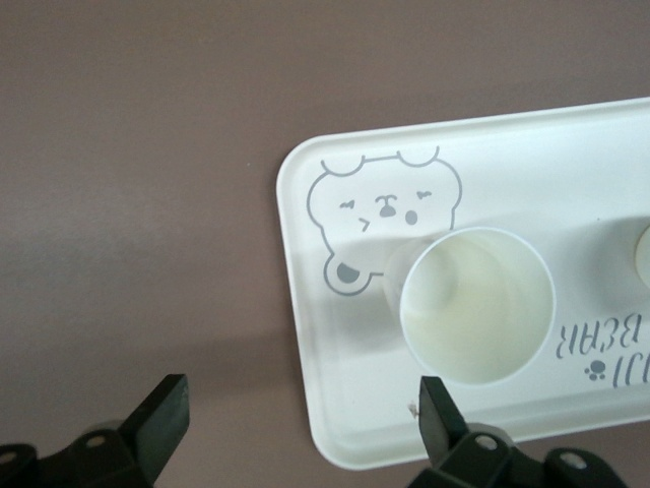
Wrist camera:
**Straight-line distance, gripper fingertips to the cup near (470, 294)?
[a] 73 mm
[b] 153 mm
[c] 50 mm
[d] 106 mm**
b

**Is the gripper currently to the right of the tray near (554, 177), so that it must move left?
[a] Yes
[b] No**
b

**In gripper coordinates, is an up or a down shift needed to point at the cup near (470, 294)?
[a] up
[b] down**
a

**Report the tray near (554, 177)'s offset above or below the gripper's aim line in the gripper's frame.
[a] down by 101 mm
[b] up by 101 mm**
b

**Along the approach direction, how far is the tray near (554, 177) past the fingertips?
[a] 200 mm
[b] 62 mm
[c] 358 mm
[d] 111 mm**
d

